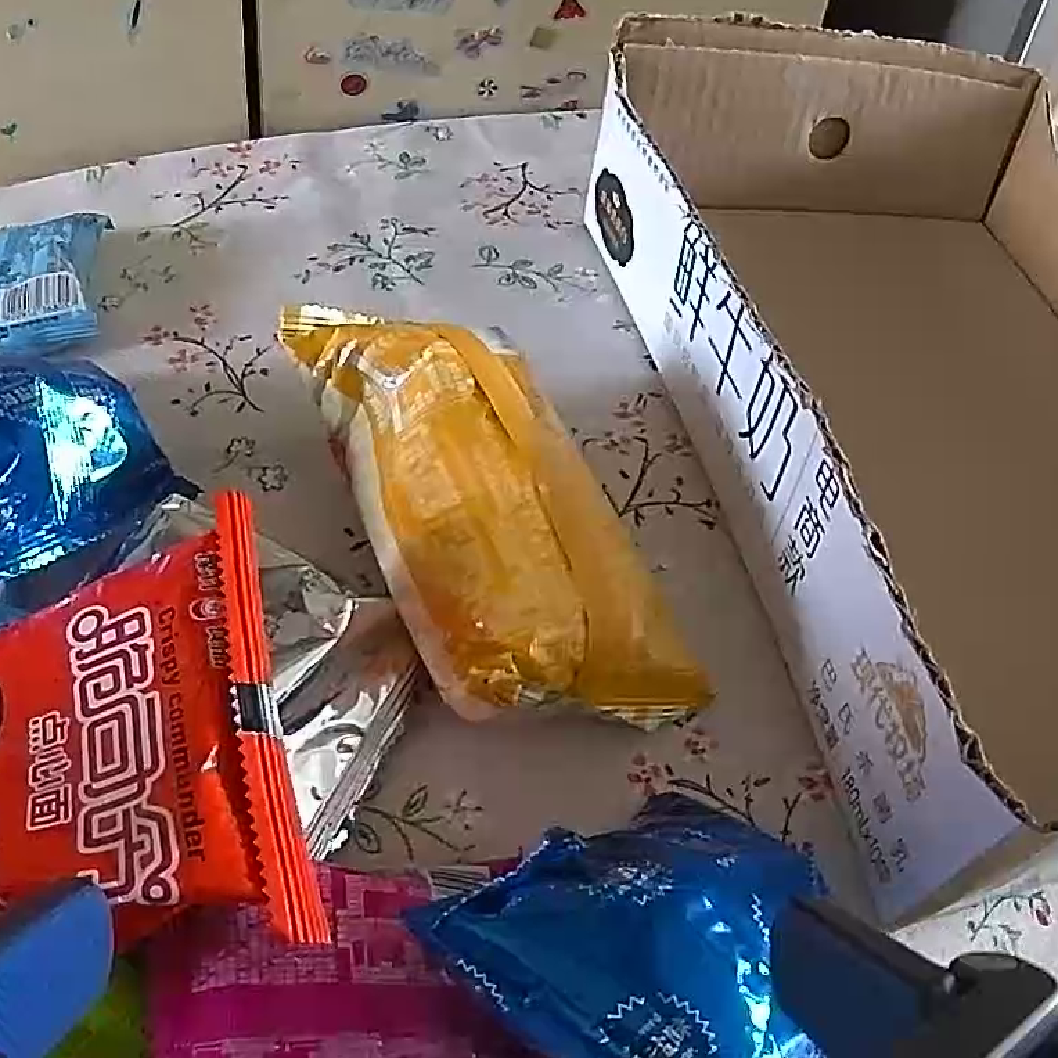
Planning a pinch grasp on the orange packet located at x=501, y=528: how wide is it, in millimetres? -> 57
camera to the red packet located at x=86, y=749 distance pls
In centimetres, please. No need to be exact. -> 19
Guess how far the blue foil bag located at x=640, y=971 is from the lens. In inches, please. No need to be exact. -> 7
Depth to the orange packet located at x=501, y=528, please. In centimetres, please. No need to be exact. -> 23
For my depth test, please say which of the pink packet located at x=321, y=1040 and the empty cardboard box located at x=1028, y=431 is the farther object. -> empty cardboard box
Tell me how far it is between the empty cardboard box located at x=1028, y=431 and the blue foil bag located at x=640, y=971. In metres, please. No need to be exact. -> 0.27
